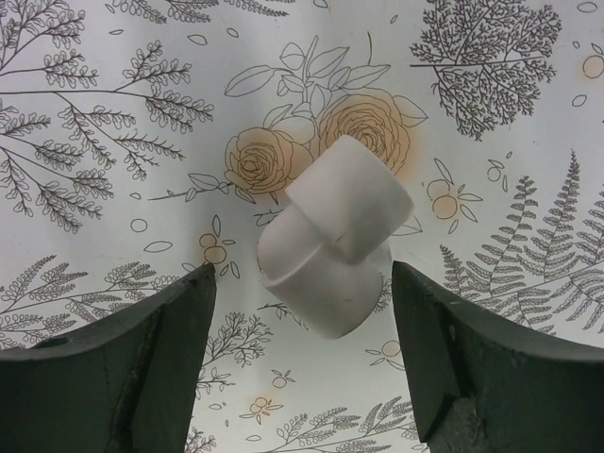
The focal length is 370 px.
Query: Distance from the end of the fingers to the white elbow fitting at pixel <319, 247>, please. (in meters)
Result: 0.035
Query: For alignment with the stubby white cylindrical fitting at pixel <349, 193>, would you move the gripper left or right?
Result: right
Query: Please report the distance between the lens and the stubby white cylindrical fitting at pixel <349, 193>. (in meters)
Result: 0.115
